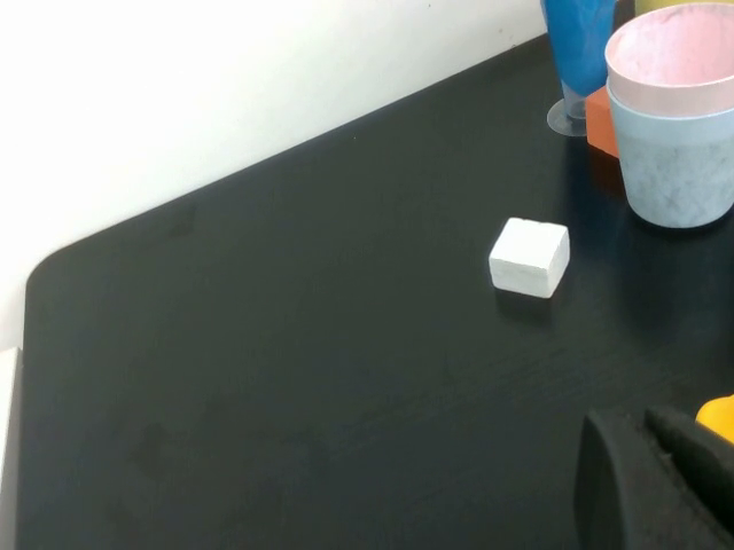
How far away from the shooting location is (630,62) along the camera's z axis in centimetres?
38.2

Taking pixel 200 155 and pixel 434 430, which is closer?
pixel 434 430

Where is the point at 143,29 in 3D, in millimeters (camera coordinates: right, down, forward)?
(-166, -187, 518)

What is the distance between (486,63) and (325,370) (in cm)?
35.8

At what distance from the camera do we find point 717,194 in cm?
39.2

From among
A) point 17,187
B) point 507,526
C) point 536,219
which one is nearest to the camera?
point 507,526

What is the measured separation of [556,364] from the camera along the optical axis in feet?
1.23

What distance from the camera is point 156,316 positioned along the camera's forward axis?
1.644 ft

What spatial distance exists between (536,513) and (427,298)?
6.20 inches

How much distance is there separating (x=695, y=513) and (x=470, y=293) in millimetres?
349

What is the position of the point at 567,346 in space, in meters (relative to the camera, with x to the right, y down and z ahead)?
(0.108, 0.035, 0.382)

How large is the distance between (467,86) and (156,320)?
0.33 metres

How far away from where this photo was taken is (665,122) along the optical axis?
1.171 feet

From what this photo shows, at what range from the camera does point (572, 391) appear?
0.36 metres

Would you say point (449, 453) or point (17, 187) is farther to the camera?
point (17, 187)

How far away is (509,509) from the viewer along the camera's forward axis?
12.78 inches

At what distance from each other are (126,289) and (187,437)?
0.17m

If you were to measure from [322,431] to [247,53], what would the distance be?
0.32 meters

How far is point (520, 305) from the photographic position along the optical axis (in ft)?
1.35

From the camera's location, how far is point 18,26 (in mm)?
487

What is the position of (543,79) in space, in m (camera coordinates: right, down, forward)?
(0.145, -0.170, 0.589)

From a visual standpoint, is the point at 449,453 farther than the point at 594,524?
Yes

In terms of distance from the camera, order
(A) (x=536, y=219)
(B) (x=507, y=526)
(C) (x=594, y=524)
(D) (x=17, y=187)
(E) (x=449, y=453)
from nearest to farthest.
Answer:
1. (C) (x=594, y=524)
2. (B) (x=507, y=526)
3. (E) (x=449, y=453)
4. (A) (x=536, y=219)
5. (D) (x=17, y=187)
